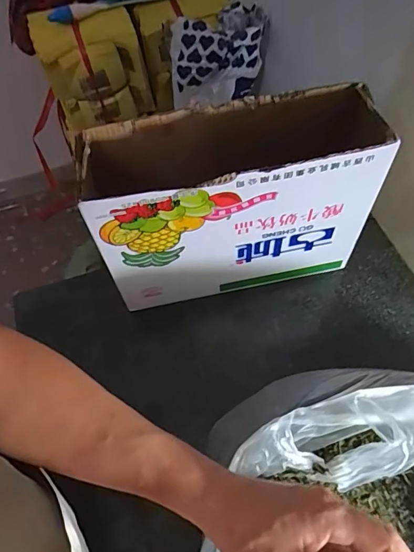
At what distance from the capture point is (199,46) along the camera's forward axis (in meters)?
0.849

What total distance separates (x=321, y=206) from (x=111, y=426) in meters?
0.357

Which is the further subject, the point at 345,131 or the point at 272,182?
the point at 345,131

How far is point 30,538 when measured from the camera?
0.864 feet

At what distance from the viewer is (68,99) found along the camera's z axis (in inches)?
42.74

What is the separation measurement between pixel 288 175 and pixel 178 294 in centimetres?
26.2

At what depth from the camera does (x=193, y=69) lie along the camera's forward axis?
86.8 cm

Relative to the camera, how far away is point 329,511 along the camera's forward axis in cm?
27.3

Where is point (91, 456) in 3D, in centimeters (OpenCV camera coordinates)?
(-8.1, 12.7, 29.6)

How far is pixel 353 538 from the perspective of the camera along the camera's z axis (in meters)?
0.270

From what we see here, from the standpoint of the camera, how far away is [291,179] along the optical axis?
1.498 feet

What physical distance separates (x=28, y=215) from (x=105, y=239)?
1487 mm

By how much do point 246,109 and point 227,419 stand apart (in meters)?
0.377

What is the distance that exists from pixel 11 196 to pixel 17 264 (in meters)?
0.341

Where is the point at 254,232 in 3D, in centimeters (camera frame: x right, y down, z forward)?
(6.0, -5.5, 53.4)

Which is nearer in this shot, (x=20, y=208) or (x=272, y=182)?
(x=272, y=182)

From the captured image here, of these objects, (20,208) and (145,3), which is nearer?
(145,3)

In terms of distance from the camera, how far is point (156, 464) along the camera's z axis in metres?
0.292

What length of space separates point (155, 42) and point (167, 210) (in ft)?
2.570

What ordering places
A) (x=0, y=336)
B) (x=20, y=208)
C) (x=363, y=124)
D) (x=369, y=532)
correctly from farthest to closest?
(x=20, y=208)
(x=363, y=124)
(x=0, y=336)
(x=369, y=532)

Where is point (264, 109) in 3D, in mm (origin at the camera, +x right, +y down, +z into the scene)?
(68, -199, 502)

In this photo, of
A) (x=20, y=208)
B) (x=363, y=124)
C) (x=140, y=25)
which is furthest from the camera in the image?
(x=20, y=208)

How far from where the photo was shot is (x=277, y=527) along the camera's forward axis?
0.271 m
